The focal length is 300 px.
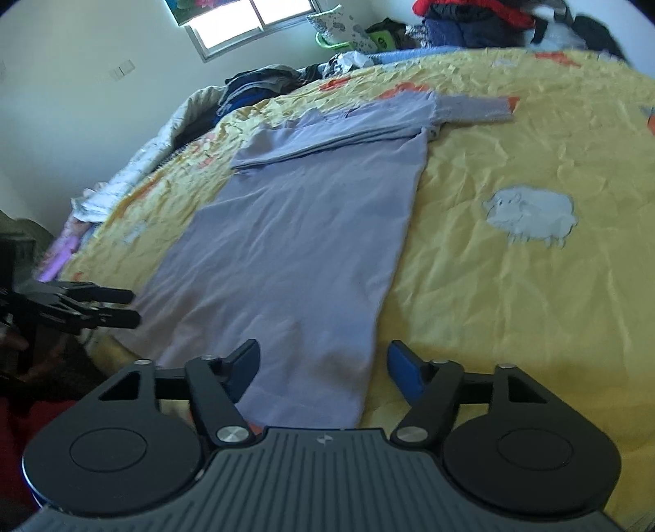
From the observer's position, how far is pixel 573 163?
0.636ft

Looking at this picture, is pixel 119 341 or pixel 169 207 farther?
pixel 169 207

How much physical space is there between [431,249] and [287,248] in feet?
0.391

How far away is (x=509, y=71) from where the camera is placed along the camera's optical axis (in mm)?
403

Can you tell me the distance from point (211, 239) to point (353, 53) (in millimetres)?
922

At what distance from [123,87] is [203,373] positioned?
2463 millimetres

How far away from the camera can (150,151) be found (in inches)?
46.15

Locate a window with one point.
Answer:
[249, 20]

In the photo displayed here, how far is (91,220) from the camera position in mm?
977

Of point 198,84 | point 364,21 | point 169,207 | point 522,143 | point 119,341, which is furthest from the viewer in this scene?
point 364,21

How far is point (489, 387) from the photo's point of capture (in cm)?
7.9

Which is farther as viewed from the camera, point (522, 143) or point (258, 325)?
point (522, 143)

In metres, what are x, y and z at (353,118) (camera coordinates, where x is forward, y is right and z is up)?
(0.429, 0.047, 0.240)

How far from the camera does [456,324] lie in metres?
0.156

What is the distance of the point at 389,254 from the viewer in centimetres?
20.7

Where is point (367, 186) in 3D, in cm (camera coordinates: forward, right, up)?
(27.2, 4.0, 8.0)

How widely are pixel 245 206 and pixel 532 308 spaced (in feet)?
1.030

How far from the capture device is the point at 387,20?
199.0 cm
